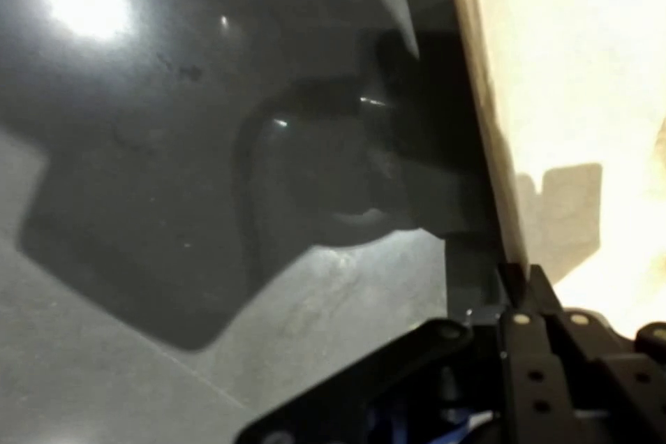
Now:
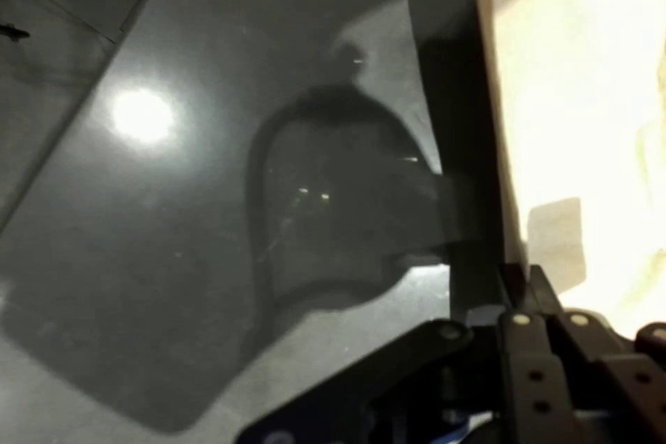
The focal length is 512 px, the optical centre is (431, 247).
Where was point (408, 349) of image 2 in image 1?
on the gripper
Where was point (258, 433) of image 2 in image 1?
on the gripper
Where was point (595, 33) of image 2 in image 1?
out of view
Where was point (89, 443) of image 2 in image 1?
out of view
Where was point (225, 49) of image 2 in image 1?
out of view
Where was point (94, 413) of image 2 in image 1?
out of view
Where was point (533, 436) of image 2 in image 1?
on the gripper
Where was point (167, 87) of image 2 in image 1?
out of view
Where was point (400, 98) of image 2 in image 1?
out of view
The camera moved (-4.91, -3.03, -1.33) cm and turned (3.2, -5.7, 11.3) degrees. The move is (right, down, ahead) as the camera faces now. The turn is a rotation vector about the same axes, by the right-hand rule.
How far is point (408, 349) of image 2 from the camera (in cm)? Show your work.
Same point in image 1: it moves with the camera, so can't triangulate
Depth ≈ 11.2 cm
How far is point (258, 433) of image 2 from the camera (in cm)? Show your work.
Same point in image 1: it moves with the camera, so can't triangulate
Depth ≈ 8.7 cm
